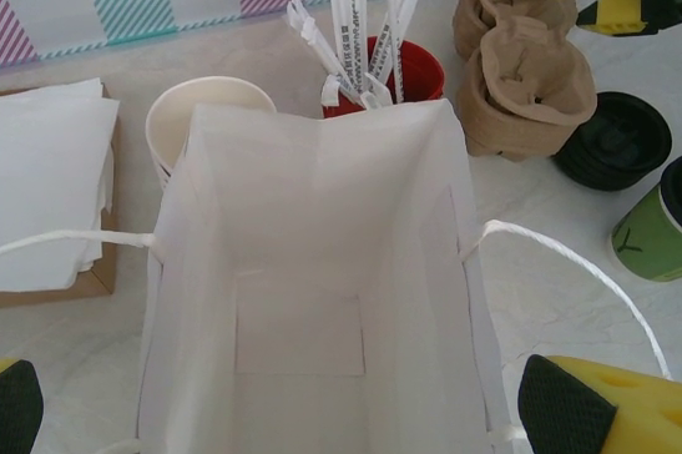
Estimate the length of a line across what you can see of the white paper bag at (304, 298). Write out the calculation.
Physical span ≈ 12.2 cm
Edge pixels: (148, 298), (484, 298)
Span in the image = 484 - 148 = 336 px
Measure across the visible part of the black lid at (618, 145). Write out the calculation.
Physical span ≈ 9.5 cm
Edge pixels: (590, 187), (647, 104)
Span in the image = √((647 - 590)² + (187 - 104)²) = 101 px
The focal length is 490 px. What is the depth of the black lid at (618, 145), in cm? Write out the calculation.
Distance from the camera = focal length · physical span / span in the image = 490 · 9.5 / 101 = 46.1 cm
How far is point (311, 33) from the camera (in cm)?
33.5
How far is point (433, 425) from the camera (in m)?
0.219
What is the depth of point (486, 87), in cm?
45.1
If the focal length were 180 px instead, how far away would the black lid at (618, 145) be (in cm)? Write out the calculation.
Distance from the camera = focal length · physical span / span in the image = 180 · 9.5 / 101 = 16.9 cm
